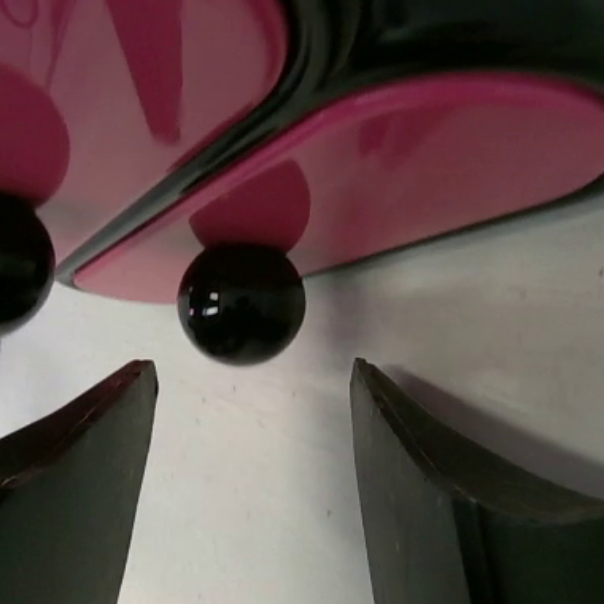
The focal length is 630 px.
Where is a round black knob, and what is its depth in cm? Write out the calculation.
Position in the image: (240, 302)
Opposite edges: (177, 303), (304, 303)
Apparent span = 304 − 177 = 127 px
Physical span ≈ 3.0 cm
Distance = focal length × physical span / apparent span = 630 × 3.0 / 127 = 14.9 cm
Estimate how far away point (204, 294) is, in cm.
14.0
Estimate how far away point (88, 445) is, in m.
0.099
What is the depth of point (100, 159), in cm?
9.8
